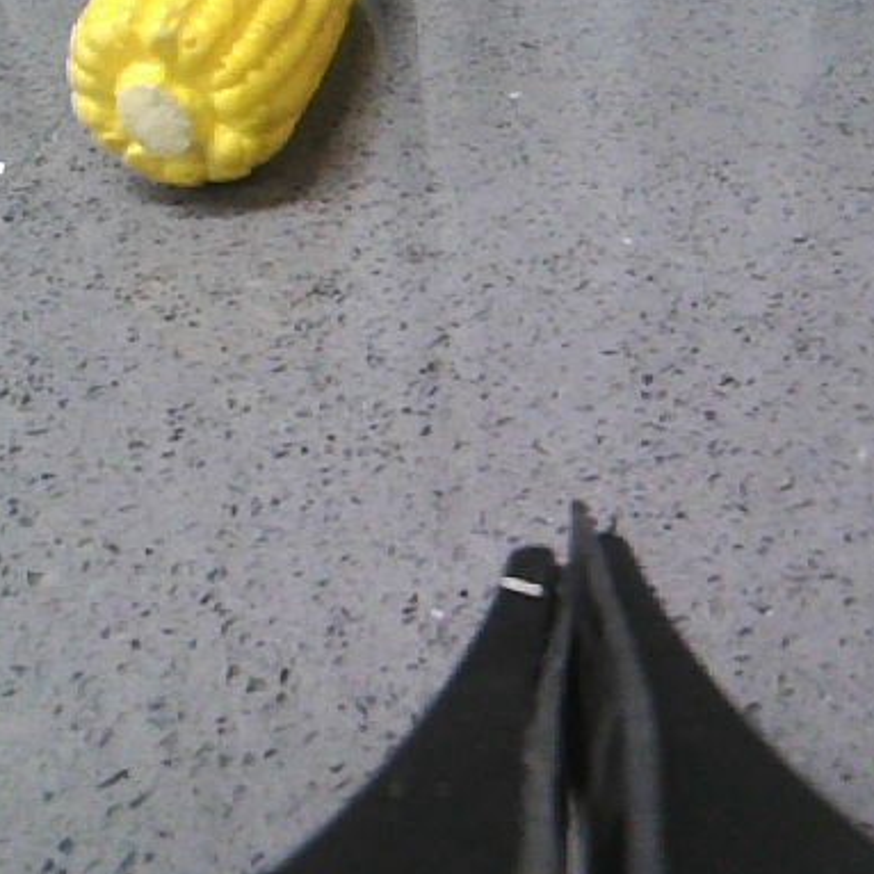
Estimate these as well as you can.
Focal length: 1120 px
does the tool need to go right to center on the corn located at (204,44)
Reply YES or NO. NO
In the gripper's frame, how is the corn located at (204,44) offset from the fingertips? 7.9cm left, 4.1cm up, 14.8cm forward
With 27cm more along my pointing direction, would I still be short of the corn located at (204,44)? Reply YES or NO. NO
